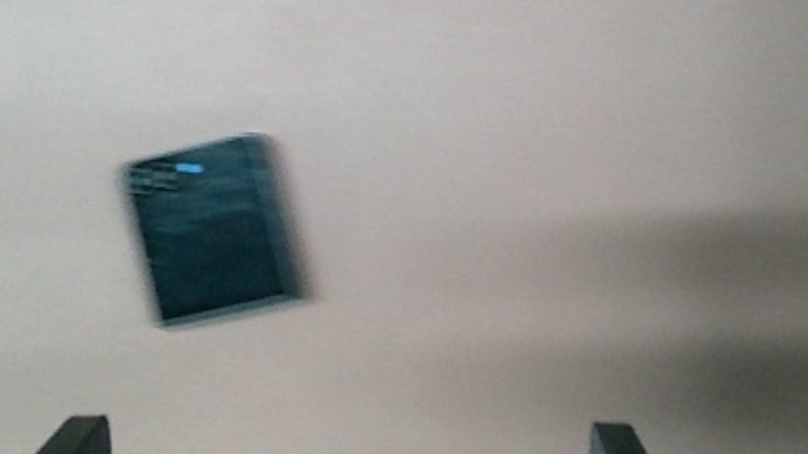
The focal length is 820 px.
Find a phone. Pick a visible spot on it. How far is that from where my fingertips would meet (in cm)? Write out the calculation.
Where the fingertips would meet: pixel (357, 442), depth ≈ 16.4 cm
Phone: pixel (211, 225), depth ≈ 40.0 cm
Ahead = object depth − fingertip depth = 40.0 − 16.4 = 23.6 cm
Right of the fingertips ≈ -8.7 cm
Down from the fingertips ≈ -2.1 cm
Total distance = √(ahead² + right² + down²) = √(23.6² + (-8.7)² + (-2.1)²) = 25.2 cm
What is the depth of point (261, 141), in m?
0.395
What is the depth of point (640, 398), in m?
0.381
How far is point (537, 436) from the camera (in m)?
0.388
